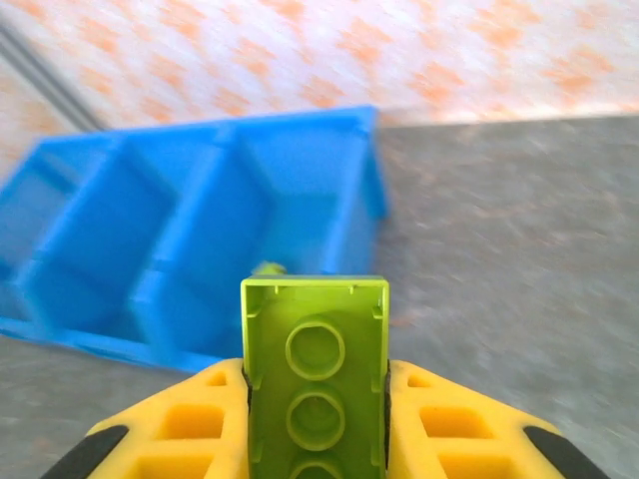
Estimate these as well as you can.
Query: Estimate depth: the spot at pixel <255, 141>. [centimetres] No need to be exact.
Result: around 40 centimetres
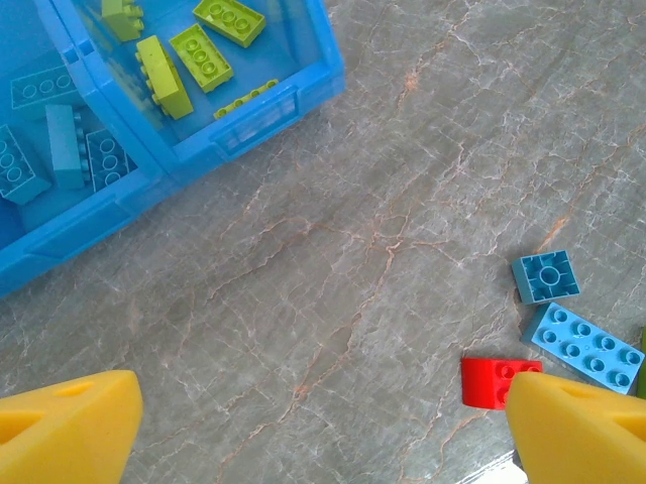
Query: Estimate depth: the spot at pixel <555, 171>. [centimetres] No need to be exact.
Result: around 31 centimetres
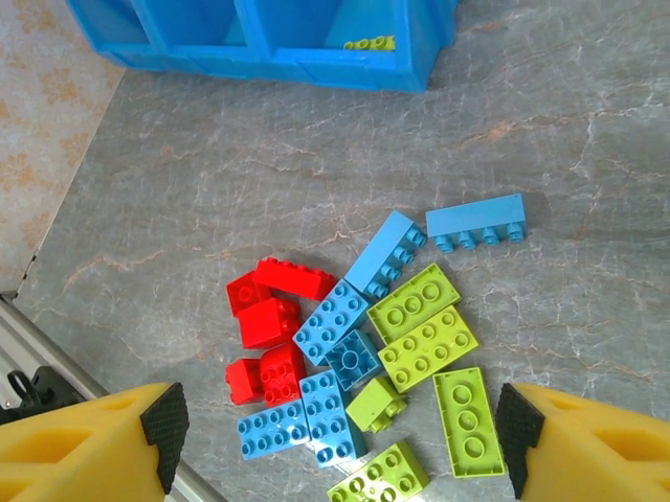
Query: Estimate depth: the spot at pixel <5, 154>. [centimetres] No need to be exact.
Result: around 57 centimetres
